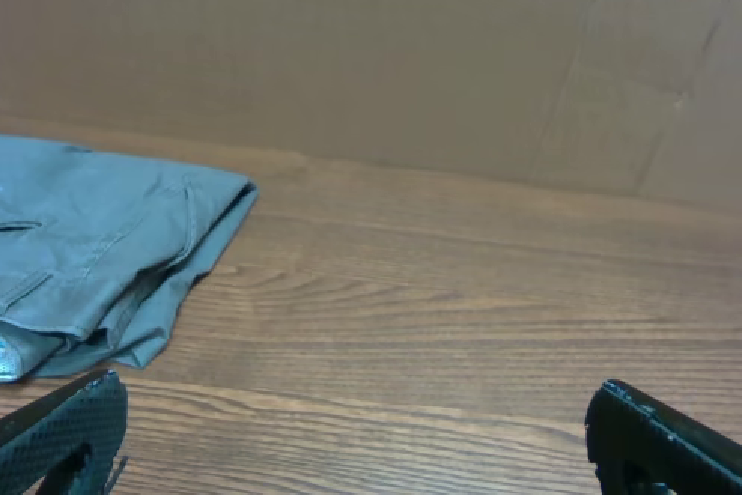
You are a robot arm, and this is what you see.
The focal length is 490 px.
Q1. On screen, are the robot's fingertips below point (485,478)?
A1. No.

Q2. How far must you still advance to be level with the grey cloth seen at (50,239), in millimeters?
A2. 224 millimeters from the fingertips.

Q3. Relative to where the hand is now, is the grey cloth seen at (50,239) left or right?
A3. Left, I think.

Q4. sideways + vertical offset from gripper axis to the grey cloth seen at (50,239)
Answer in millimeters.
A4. Move the gripper 214 millimeters left and 84 millimeters down.

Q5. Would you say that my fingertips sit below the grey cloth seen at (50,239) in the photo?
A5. Yes.

